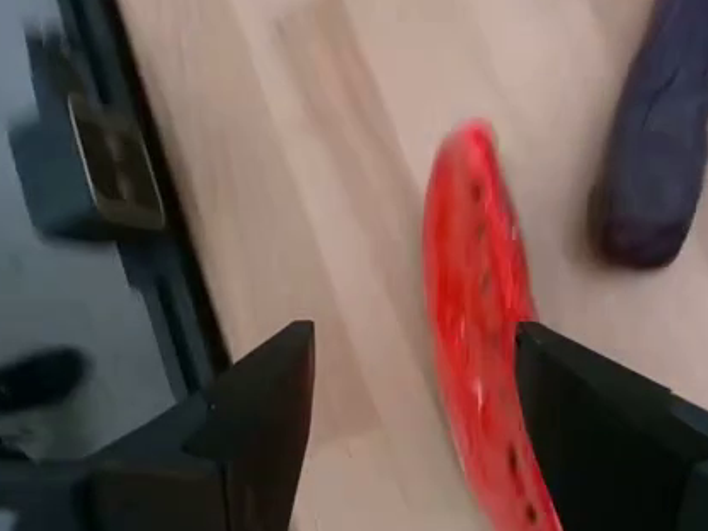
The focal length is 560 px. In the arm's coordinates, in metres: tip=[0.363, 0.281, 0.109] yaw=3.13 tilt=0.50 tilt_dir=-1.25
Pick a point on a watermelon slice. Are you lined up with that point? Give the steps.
Watermelon slice: at (477, 324)
Where the gripper would land: (440, 327)
Offset right in the image: about 0.012 m
Offset up in the image: about 0.001 m
Image right, in the arm's axes = (cos(yaw), sin(yaw)) = (cos(3.13), sin(3.13)) = (-1.000, 0.012)
Image up, in the arm's axes = (-sin(yaw), cos(yaw)) = (-0.012, -1.000)
Move = offset right * image right + offset up * image up = 0.012 * (-1.000, 0.012) + 0.001 * (-0.012, -1.000) = (-0.012, -0.001) m
Goal = tip + move = (0.363, 0.281) + (-0.012, -0.001) = (0.351, 0.280) m
Distance to move = sqrt((-0.012)^2 + (-0.001)^2) = 0.012 m
Lined up (within 0.02 m)? 0.012 < 0.02, so yes
